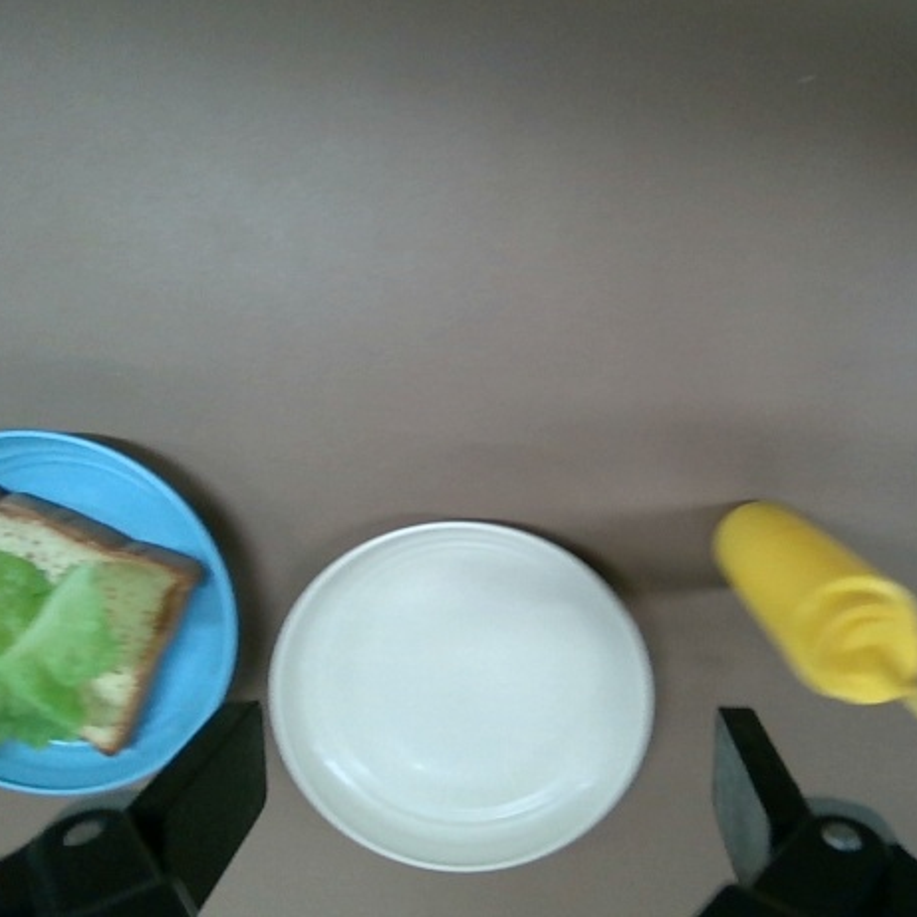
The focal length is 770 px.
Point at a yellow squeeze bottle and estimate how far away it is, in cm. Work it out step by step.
Position in the image: (826, 612)
Edges: (840, 699), (912, 594)
Size in pixels = √((912 - 840)² + (699 - 594)²) = 127 px
Physical size ≈ 4.6 cm
Distance = focal length · physical size / size in pixels = 770 · 4.6 / 127 = 27.9 cm
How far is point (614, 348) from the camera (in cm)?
39.8
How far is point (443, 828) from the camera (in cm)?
42.7
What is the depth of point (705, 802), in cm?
43.9
